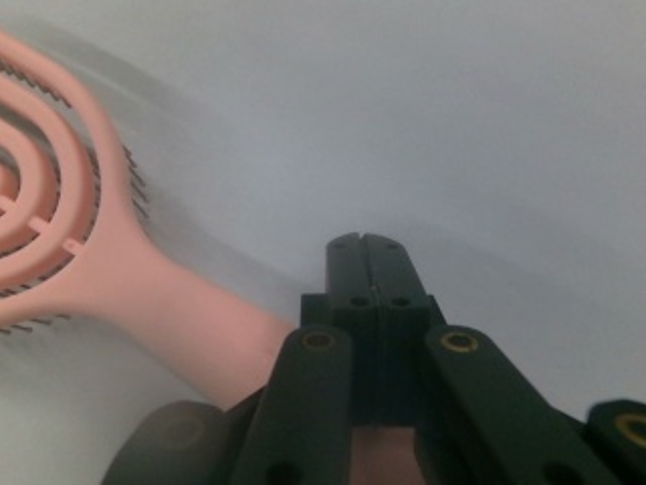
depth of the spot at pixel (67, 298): 0.108 metres
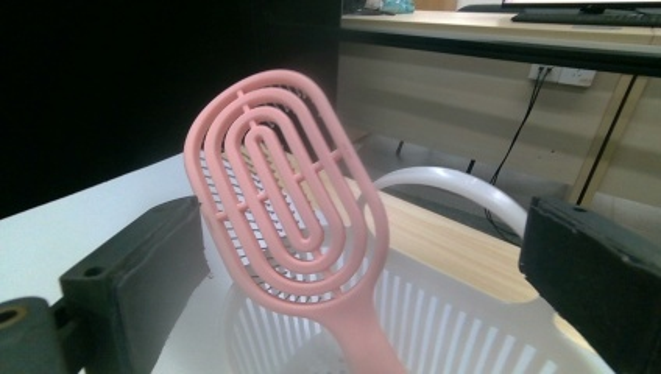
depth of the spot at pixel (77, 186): 1.044 metres
